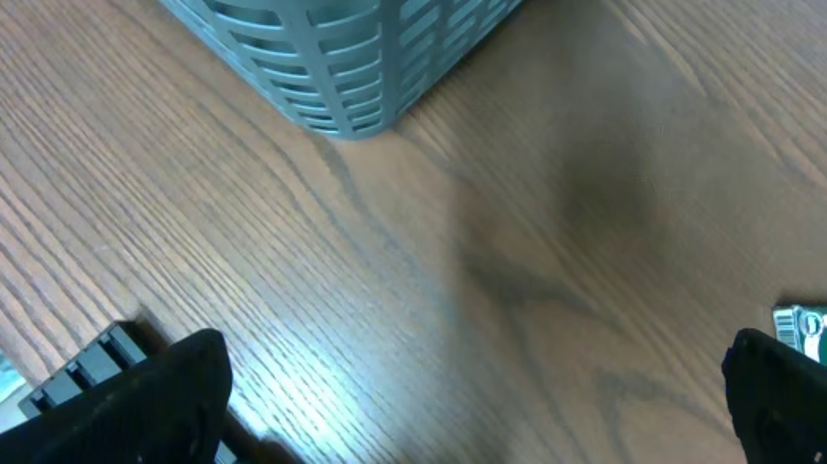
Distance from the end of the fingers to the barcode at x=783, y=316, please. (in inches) roughly 13.1 inches
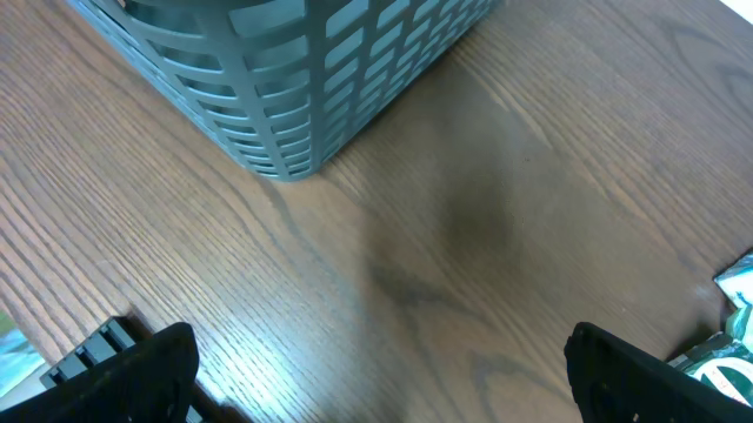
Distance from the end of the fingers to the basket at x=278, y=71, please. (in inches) roughly 5.1 inches
